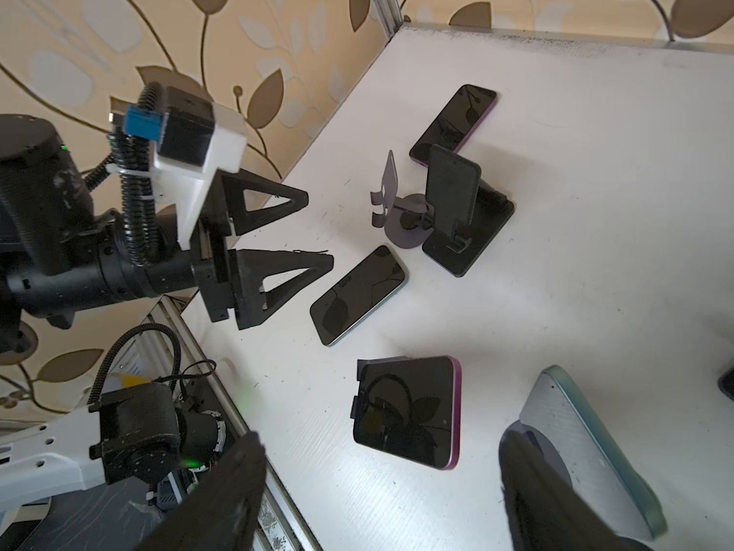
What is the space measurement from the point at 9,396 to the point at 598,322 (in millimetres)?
881

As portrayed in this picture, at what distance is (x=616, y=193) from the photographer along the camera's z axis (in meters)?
0.36

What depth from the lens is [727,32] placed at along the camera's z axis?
0.37 m

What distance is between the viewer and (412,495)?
34.6 cm

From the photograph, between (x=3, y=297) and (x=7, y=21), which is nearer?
(x=3, y=297)

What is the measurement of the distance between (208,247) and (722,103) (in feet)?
1.79

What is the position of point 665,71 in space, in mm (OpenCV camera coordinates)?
(371, -236, 385)

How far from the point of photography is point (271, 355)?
49.7 centimetres

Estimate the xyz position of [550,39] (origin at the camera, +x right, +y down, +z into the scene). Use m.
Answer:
(0.282, -0.337, 0.481)

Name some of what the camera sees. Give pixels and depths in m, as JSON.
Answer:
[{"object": "phone", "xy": [576, 433], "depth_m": 0.162}]

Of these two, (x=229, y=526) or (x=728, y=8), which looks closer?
(x=229, y=526)

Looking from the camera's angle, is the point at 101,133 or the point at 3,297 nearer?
the point at 3,297

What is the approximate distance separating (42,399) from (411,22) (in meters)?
0.97

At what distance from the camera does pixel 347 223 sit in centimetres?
52.7

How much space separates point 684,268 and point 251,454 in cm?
40.8

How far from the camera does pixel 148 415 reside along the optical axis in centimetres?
37.5

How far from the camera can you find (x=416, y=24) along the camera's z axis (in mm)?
655

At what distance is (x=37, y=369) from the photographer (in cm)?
58.8
